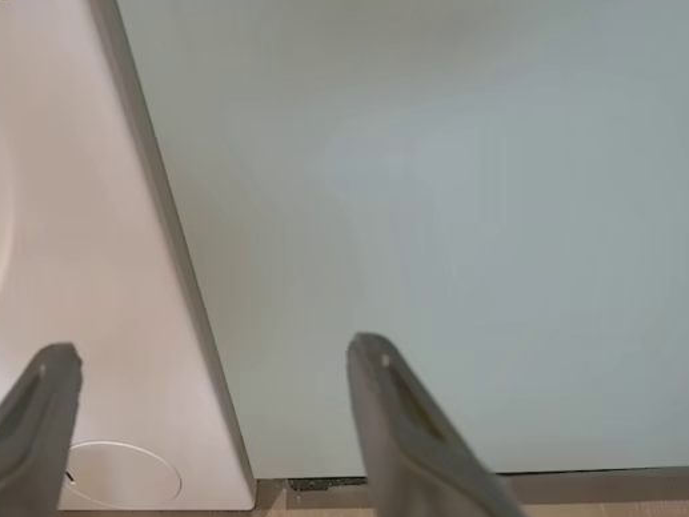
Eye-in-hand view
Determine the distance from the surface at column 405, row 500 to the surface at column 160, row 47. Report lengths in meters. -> Somewhere around 0.276 meters.
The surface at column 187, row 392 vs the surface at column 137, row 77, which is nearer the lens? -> The surface at column 137, row 77 sits closer.
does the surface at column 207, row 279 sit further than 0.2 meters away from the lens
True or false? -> True
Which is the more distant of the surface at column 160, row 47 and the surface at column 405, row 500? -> Looks like the surface at column 160, row 47.
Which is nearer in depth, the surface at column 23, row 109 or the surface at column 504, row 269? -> The surface at column 23, row 109 sits closer.
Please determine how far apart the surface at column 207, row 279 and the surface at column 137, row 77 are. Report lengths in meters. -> approx 0.135 meters
